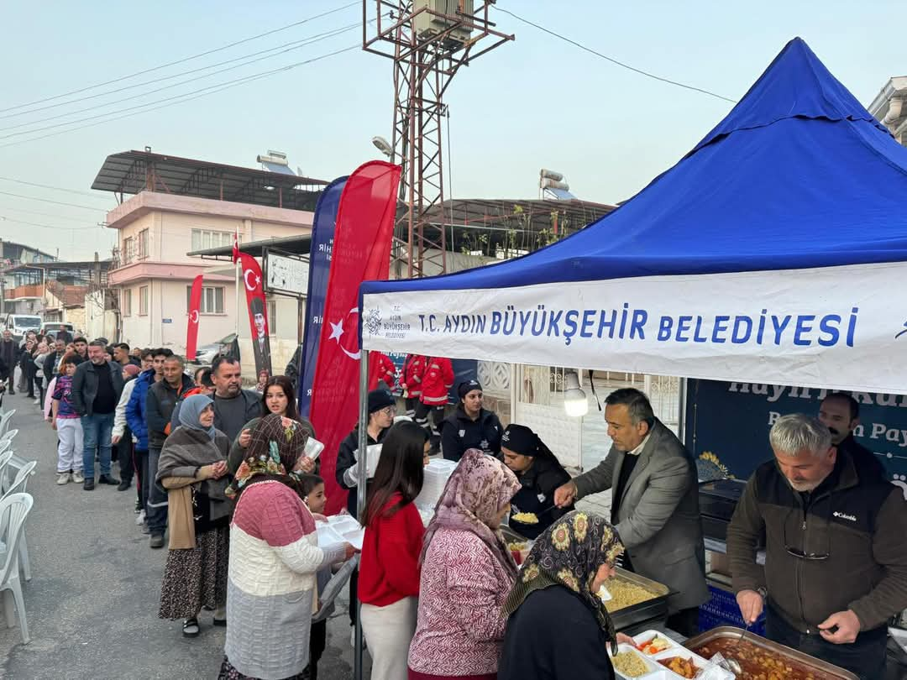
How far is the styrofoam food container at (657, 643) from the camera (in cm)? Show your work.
Edge pixels: (633, 638), (680, 646)
Physical span ≈ 21.5 cm
Span in pixels = √((680 - 633)² + (646 - 638)²) = 48 px
Focal length ≈ 590 px
Depth = focal length · physical span / span in pixels = 590 · 21.5 / 48 = 264.3 cm
